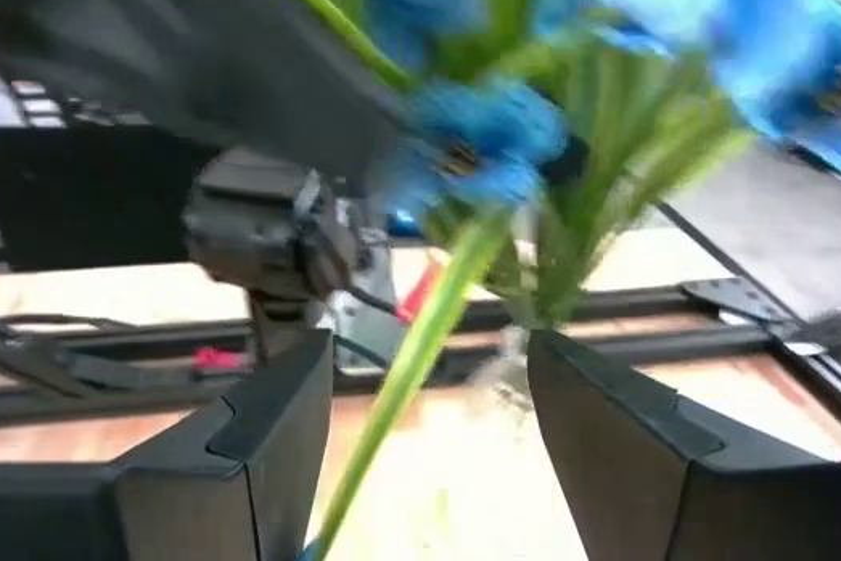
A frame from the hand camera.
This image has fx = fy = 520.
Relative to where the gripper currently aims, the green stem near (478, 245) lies 1 cm right and 2 cm up.
